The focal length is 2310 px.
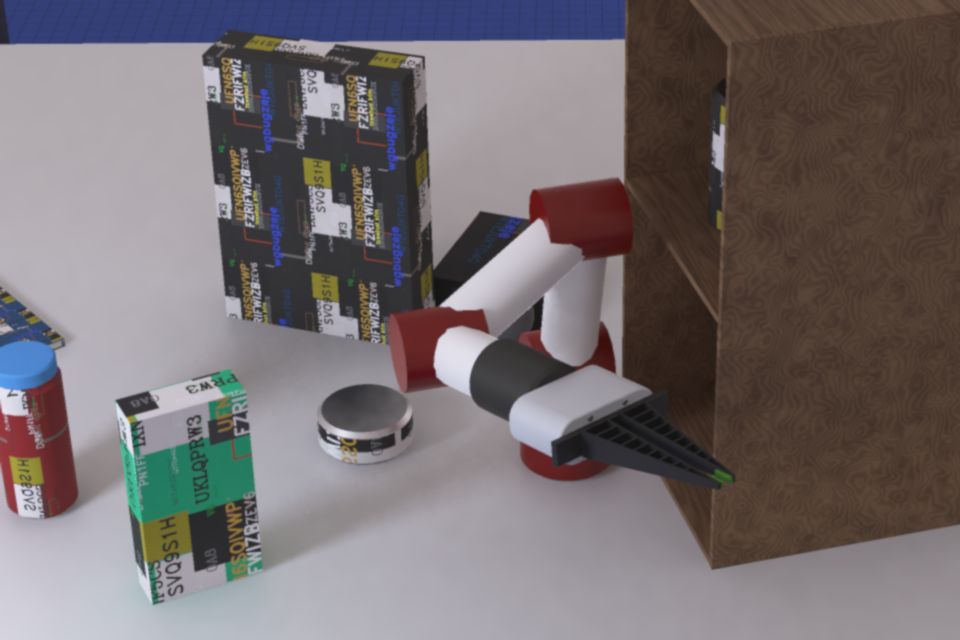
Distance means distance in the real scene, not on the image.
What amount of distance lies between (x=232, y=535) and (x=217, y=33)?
10.841ft

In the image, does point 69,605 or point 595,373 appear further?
point 69,605

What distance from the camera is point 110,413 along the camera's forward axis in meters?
2.124

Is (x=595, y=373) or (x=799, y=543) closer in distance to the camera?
(x=595, y=373)

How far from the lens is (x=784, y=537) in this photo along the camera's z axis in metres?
1.908

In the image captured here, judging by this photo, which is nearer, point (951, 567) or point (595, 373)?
point (595, 373)

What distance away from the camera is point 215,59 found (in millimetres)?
2110

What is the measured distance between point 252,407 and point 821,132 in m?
0.657

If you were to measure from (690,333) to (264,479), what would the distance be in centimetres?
40.2

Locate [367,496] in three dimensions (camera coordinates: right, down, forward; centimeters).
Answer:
(-9.8, 15.3, 200.5)

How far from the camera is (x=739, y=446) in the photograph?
6.059 feet

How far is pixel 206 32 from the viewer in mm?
5075

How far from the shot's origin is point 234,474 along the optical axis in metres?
1.857

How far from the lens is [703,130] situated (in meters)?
1.973

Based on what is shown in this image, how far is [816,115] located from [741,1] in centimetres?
10.2

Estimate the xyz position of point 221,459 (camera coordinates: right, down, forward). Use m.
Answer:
(-0.206, 0.111, 1.844)

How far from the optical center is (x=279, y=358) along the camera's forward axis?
2196mm

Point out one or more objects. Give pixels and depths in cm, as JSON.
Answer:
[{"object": "can", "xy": [365, 424], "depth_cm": 203.7}]
